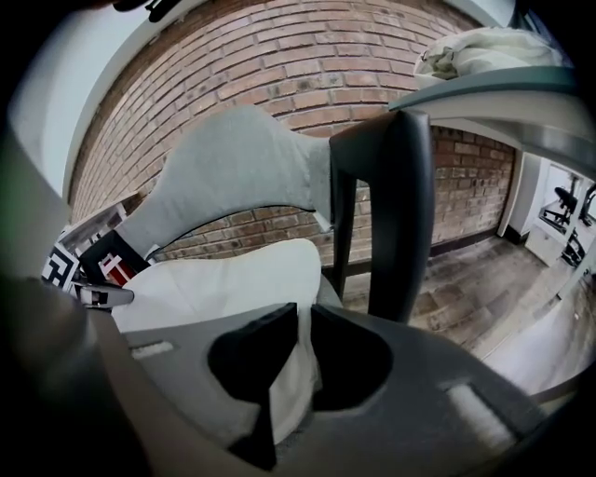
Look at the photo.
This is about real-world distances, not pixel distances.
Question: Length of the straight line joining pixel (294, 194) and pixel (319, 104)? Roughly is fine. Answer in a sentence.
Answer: The segment joining pixel (294, 194) and pixel (319, 104) has a length of 36 centimeters.

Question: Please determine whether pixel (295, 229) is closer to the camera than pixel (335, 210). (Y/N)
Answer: N.

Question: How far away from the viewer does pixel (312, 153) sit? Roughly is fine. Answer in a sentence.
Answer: The depth of pixel (312, 153) is 17 centimeters.

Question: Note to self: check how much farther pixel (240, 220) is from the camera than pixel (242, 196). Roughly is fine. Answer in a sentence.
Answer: The distance from the camera to pixel (240, 220) exceeds that to pixel (242, 196) by 26 centimeters.

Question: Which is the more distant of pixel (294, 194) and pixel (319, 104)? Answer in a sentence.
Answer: Of the pair pixel (294, 194) and pixel (319, 104), the one farther out is pixel (319, 104).

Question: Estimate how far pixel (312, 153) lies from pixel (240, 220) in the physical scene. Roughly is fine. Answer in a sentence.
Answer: The distance from pixel (240, 220) to pixel (312, 153) is 50 centimeters.

